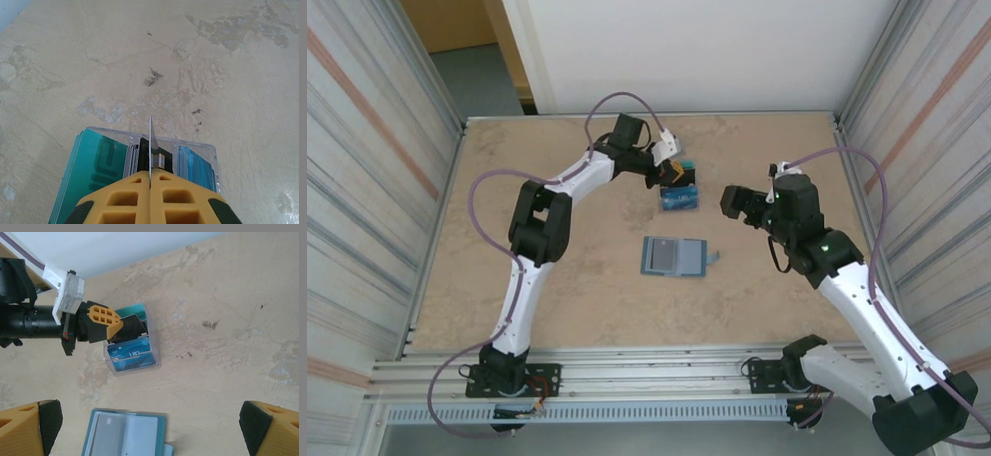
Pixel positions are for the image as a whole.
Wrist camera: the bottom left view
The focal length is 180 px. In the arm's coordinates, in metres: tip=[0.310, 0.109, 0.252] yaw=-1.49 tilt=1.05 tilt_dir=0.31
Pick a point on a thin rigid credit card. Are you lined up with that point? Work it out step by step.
Thin rigid credit card: pixel (132, 327)
Going straight down, the gripper lands at: (206, 437)
Error right in the picture ~ -0.100 m
Error up in the picture ~ 0.186 m
Picture right, in the arm's axes = (cos(yaw), sin(yaw)) = (cos(-1.49), sin(-1.49)) = (0.081, -0.997)
Picture up, in the arm's axes = (-sin(yaw), cos(yaw)) = (0.997, 0.081)
Move = error right * picture right + error up * picture up = -0.100 * (0.081, -0.997) + 0.186 * (0.997, 0.081) = (0.177, 0.115) m
Target = tip + move = (0.310, 0.109) + (0.177, 0.115) = (0.487, 0.224) m
Distance to move = sqrt(0.177**2 + 0.115**2) = 0.211 m
Lined up (within 0.02 m)? 0.211 >= 0.02, so no
